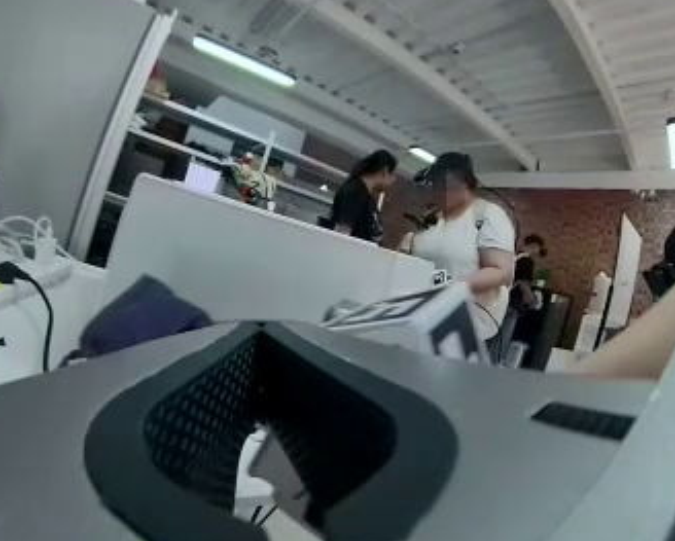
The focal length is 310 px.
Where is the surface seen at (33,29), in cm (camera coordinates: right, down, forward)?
(-74.0, -54.6, 36.9)

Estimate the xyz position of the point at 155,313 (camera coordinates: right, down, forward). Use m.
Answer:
(-0.127, 0.038, 0.205)

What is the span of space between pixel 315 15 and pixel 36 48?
7.522 feet

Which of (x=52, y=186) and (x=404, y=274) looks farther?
(x=52, y=186)

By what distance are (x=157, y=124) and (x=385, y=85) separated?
9.038ft

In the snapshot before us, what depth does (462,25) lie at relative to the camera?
6.655ft

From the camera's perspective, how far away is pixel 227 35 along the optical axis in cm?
268.7

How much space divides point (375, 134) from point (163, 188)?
14.771ft

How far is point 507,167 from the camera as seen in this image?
4747 millimetres

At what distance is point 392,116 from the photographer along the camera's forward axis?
13.536ft

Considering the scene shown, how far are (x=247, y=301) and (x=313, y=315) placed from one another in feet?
0.296

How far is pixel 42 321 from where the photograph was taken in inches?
13.12

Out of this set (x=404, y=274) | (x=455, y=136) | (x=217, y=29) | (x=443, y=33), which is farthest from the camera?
(x=455, y=136)

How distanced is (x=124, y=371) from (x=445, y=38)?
3125mm

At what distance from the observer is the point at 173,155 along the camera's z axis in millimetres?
2781

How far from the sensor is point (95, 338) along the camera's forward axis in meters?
0.183

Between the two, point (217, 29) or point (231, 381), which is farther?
point (217, 29)

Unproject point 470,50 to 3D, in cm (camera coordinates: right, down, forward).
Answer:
(132.6, -186.6, 233.7)

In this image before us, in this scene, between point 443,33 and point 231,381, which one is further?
point 443,33

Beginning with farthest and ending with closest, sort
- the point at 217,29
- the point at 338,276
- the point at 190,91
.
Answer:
the point at 190,91 → the point at 217,29 → the point at 338,276

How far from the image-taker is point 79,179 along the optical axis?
2.003ft

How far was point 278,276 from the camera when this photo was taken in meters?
0.361

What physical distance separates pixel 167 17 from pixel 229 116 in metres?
3.155
